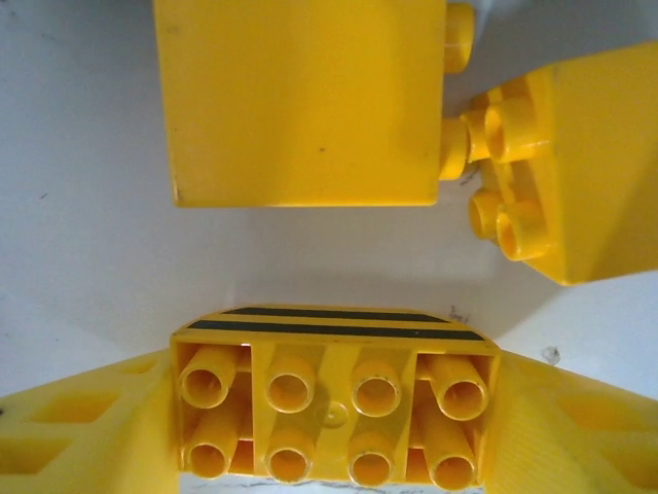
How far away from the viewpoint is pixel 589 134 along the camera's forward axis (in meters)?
0.054

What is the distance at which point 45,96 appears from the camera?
3.36 inches

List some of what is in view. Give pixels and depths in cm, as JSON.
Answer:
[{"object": "small yellow plastic studded brick", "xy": [336, 407], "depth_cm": 8.0}, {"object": "large yellow plastic brick", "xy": [299, 103], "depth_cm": 5.4}]

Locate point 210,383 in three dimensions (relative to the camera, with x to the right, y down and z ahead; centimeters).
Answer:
(-2.3, 2.7, 8.0)

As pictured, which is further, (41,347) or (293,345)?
(41,347)

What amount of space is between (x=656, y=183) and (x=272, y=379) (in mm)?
68

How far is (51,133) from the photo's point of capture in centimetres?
8.7

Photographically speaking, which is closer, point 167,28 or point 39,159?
point 167,28

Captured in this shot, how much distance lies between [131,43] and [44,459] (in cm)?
7.7

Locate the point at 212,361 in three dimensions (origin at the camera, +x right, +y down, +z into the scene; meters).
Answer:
(-0.022, 0.022, 0.076)

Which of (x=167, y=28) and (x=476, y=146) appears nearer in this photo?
(x=167, y=28)

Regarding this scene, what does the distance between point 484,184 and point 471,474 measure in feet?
0.192

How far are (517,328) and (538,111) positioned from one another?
5.6 centimetres

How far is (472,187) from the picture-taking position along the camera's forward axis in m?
0.087

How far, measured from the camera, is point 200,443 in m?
0.077

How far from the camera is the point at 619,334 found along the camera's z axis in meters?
0.093

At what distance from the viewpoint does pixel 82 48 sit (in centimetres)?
8.3

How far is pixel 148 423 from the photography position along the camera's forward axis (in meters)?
0.073
